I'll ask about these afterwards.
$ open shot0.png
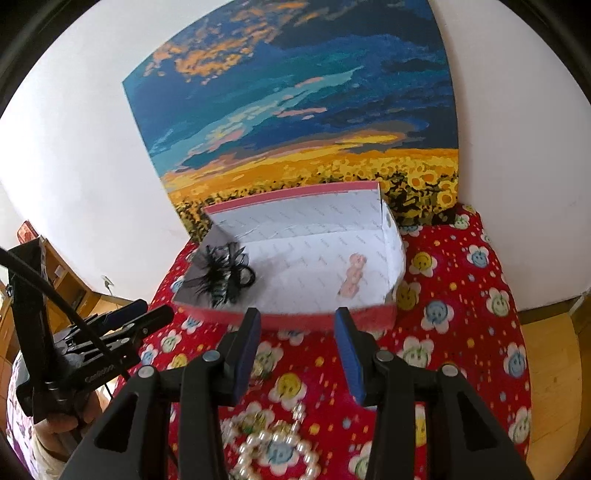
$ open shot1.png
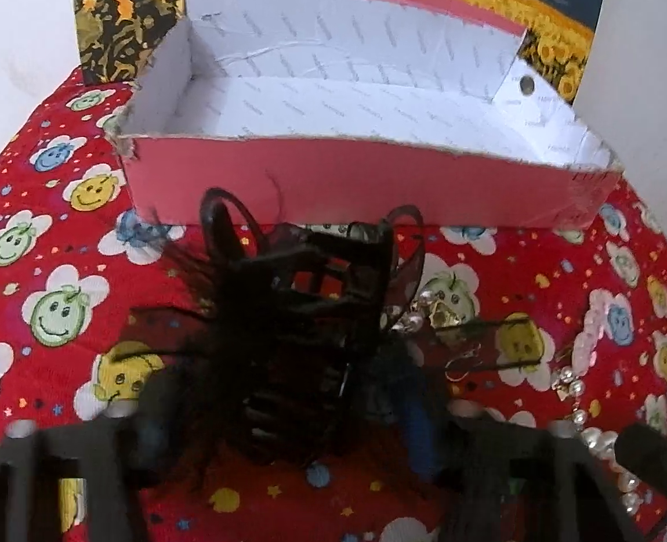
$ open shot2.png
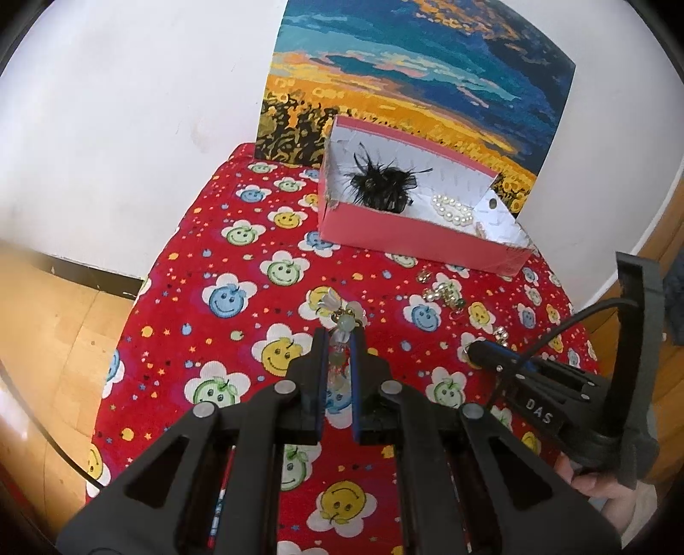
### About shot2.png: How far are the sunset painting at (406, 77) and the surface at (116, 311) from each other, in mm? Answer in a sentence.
The real-world distance between the sunset painting at (406, 77) and the surface at (116, 311) is approximately 991 millimeters.

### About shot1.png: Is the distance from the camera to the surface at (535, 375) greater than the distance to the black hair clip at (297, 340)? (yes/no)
yes

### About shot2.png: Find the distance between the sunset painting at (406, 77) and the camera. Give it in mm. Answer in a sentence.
The sunset painting at (406, 77) has a depth from the camera of 279 millimeters.

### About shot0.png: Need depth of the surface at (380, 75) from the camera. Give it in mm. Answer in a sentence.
The z-distance from the camera to the surface at (380, 75) is 184 millimeters.

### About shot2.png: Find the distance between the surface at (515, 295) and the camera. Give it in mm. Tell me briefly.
The depth of the surface at (515, 295) is 276 millimeters.

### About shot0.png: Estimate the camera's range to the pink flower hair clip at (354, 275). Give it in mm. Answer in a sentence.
Judging by eye, the pink flower hair clip at (354, 275) is 272 millimeters from the camera.

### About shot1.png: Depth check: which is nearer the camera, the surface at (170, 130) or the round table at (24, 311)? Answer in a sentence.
Of the surface at (170, 130) and the round table at (24, 311), nearest the camera position is the round table at (24, 311).

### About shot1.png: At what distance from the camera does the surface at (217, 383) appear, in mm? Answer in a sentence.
The camera is separated from the surface at (217, 383) by 86 millimeters.

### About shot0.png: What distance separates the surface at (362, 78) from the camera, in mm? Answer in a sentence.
The range from the camera to the surface at (362, 78) is 194 millimeters.

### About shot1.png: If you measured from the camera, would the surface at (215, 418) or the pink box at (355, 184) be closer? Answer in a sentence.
Between the surface at (215, 418) and the pink box at (355, 184), the one closer to the camera is the surface at (215, 418).

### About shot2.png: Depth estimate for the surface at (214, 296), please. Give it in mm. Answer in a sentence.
The distance between the lens and the surface at (214, 296) is 178 millimeters.

